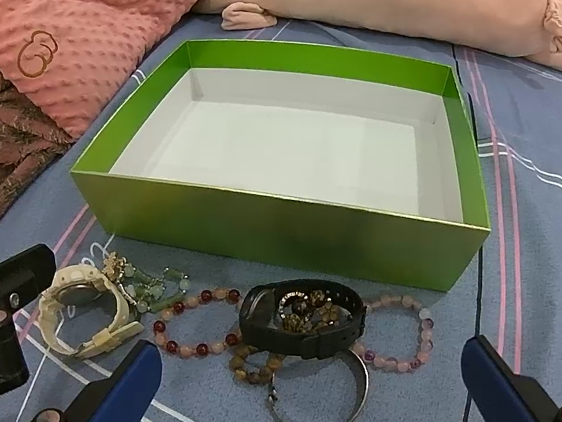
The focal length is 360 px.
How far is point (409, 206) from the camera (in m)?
0.290
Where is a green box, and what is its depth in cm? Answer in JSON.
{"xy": [288, 154], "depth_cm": 32.1}
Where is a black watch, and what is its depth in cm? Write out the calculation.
Pixel: (266, 302)
Endpoints: (239, 319), (365, 319)
Size in the image = 365 − 239 = 126 px
Physical size ≈ 7.2 cm
Depth = focal length × physical size / size in the image = 360 × 7.2 / 126 = 20.6 cm
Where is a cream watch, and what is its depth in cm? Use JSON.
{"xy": [75, 283], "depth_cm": 19.9}
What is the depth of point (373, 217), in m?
0.195
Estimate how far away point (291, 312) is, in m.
0.219
